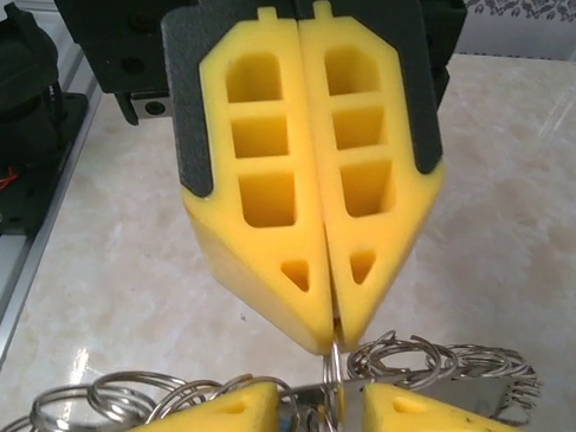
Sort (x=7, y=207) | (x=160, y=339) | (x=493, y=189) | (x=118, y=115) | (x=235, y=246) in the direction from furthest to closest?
(x=118, y=115), (x=493, y=189), (x=7, y=207), (x=160, y=339), (x=235, y=246)

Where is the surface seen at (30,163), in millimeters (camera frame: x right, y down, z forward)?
(-248, -50, 465)

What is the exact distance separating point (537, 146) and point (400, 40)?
1.803 ft

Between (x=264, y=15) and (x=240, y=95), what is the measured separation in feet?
0.05

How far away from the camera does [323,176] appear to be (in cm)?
8.6

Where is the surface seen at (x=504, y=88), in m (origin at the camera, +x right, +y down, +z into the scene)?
(0.304, -0.179, 0.636)

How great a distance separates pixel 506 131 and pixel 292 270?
57.0cm

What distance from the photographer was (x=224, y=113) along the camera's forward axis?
0.09 m

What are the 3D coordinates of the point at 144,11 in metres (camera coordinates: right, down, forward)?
(-0.033, -0.047, 0.110)

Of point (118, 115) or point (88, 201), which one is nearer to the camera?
point (88, 201)

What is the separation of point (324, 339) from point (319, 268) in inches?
0.52

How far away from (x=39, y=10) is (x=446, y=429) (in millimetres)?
777

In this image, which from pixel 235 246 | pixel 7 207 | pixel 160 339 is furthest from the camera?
pixel 7 207

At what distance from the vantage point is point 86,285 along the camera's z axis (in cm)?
39.9

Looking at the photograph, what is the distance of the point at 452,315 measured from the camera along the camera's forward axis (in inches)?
15.67

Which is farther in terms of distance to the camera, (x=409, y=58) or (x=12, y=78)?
(x=12, y=78)

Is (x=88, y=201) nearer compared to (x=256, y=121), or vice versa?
(x=256, y=121)

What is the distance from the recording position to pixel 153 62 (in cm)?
12.5

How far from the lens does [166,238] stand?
1.427 feet

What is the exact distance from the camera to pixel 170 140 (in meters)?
0.52

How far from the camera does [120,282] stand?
15.86 inches

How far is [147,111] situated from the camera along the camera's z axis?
0.490 ft

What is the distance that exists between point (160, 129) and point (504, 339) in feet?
1.35
